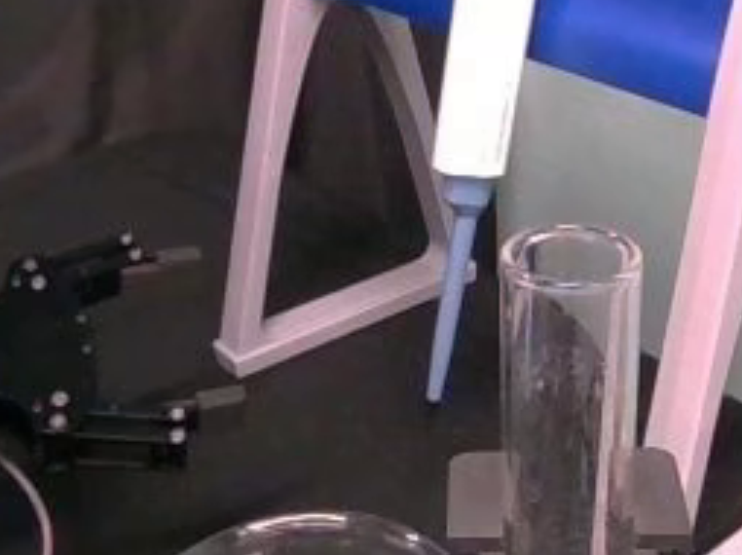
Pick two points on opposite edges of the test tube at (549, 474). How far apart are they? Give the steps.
Physical span ~ 1.4 cm
Edge pixels: (509, 474), (620, 474)
Span in the image = 620 - 509 = 111 px
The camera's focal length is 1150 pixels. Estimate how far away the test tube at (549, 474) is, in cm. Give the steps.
Distance from the camera = focal length * physical span / span in the image = 1150 * 1.4 / 111 = 14.5 cm
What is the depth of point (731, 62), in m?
0.371
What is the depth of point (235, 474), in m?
0.545
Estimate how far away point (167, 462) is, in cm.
43.7
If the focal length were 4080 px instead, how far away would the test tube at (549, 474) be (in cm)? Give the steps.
Distance from the camera = focal length * physical span / span in the image = 4080 * 1.4 / 111 = 51.5 cm
